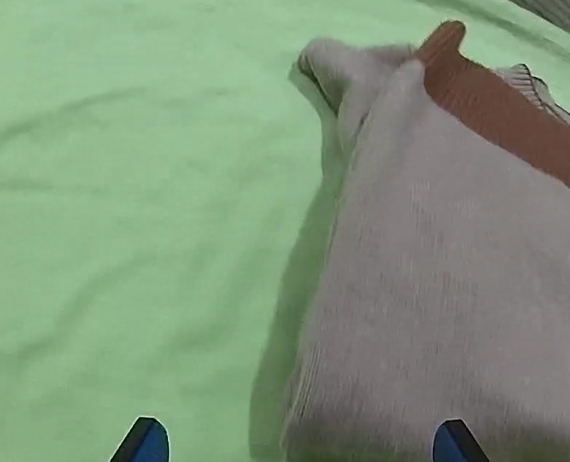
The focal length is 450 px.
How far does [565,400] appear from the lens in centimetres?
14.5

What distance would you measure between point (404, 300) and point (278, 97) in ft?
0.528

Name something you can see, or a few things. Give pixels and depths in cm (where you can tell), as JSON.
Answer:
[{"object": "brown ribbed band", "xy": [550, 138]}, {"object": "beige knitted garment", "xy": [514, 297], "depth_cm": 17.0}, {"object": "green bed sheet", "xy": [17, 197], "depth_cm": 19.9}]

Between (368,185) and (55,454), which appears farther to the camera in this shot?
(368,185)

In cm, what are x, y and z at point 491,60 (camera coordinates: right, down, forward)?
(18.0, -16.0, 35.6)

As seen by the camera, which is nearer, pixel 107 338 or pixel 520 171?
pixel 107 338

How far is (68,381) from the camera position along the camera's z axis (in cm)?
15.7

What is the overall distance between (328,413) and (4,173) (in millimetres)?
199

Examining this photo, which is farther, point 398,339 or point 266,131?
point 266,131

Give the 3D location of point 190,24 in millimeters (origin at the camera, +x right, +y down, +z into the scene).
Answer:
(-66, -147, 290)

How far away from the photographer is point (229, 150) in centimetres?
23.7

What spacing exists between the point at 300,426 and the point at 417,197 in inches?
4.26

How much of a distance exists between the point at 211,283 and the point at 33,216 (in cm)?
9.6

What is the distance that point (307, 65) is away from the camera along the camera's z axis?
0.927 ft

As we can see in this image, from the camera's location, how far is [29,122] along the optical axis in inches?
8.86

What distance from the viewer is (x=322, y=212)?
8.84 inches

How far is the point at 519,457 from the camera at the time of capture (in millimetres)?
142

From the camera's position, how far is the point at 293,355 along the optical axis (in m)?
0.180
